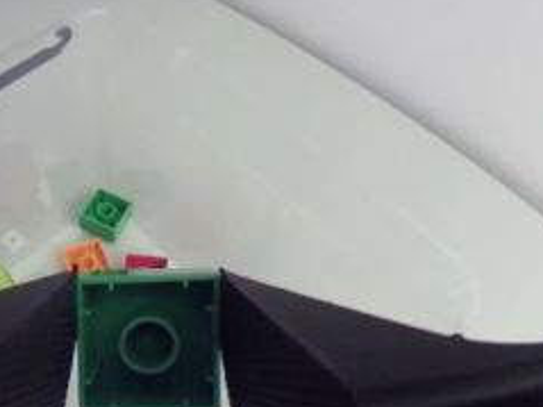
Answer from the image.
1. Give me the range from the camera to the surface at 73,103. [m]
0.321 m
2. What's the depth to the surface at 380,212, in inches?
10.2 in
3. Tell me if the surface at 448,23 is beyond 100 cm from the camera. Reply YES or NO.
NO
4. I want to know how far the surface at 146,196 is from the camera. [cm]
38.1 cm
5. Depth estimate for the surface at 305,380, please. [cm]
5.9 cm
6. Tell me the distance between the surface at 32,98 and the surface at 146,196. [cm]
12.0 cm
